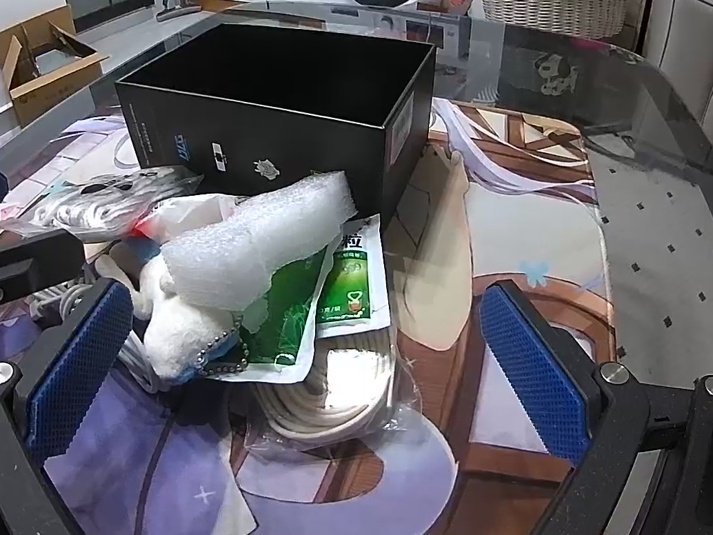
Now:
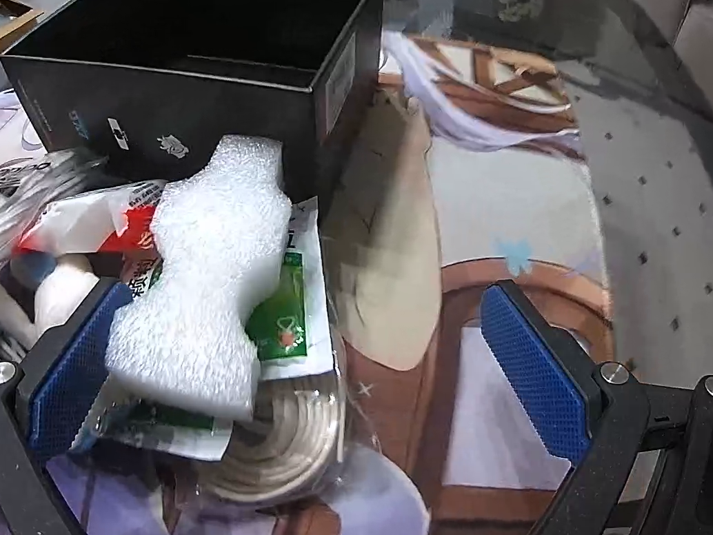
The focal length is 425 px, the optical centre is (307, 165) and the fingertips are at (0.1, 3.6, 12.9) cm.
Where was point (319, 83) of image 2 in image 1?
[389, 123]
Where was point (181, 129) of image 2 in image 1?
[272, 156]
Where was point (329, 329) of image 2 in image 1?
[388, 306]
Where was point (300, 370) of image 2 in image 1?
[362, 328]
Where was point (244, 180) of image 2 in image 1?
[325, 195]
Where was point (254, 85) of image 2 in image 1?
[337, 121]
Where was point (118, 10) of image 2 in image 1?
[216, 58]
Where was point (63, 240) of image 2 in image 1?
[176, 228]
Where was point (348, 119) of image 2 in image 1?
[405, 161]
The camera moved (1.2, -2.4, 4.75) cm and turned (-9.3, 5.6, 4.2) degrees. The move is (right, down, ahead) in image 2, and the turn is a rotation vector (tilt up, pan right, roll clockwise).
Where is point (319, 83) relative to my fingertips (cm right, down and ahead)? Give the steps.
Same point in image 1: (389, 123)
Lens distortion: small
With the camera's turn undone = (389, 123) rotated by (9.3, -5.6, -4.2) degrees = (342, 48)
Parallax in y = 48 - 83 = -35 px
Pixels from centre = 48 - 165 = -117 px
Depth = (focal length × move down - pixels from centre × move ahead) / parallax = (425 × (-2.4) - (-117) × 4.75) / (-35) = (-1020 - (-555.75)) / (-35) = -464.25 / (-35) = 13.3 cm
Right of the camera = (x - centre x) × depth / focal length = (319 - 307) × 13.3 / 425 = 0.4 cm
Down from the camera = (y - centre y) × depth / focal length = (83 - 165) × 13.3 / 425 = -2.6 cm
Offset = (right, down, depth) - fingertips = (0.4, -2.6, 13.3) - (0.1, 3.6, 12.9) = (0.3, -6.2, 0.4) cm
Would closing now pinch that exact spot? no
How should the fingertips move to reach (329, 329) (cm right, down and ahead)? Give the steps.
Same point in image 1: (388, 306)
Lens distortion: small
With the camera's turn undone = (388, 306) rotated by (9.3, -5.6, -4.2) degrees = (350, 227)
Parallax in y = 227 - 329 = -102 px
Pixels from centre = 227 - 165 = 62 px
Depth = (focal length × move down - pixels from centre × move ahead) / parallax = (425 × (-2.4) - 62 × 4.75) / (-102) = (-1020 - 294.5) / (-102) = -1314.5 / (-102) = 12.9 cm
Right of the camera ≈ 0.7 cm
Down from the camera ≈ 5.2 cm
Offset = (right, down, depth) - fingertips = (0.7, 5.2, 12.9) - (0.1, 3.6, 12.9) = (0.6, 1.6, 0.0) cm
Would closing now pinch that exact spot? maybe
